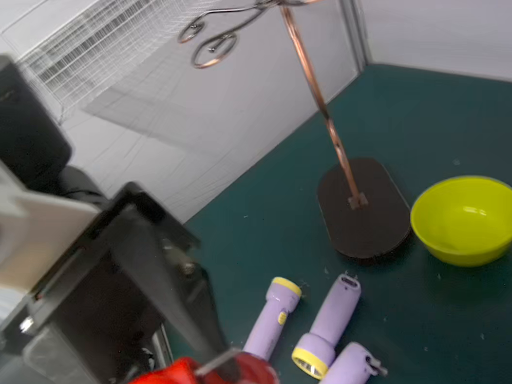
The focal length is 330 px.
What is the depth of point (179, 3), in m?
0.627
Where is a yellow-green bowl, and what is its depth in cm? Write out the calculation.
Position in the image: (468, 212)
Edges: (467, 176), (467, 266)
Size in pixels = 266 − 176 = 90 px
Physical size ≈ 11.6 cm
Distance = focal length × physical size / size in pixels = 330 × 11.6 / 90 = 42.5 cm
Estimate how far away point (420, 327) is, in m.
0.383
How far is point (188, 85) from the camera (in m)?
0.686
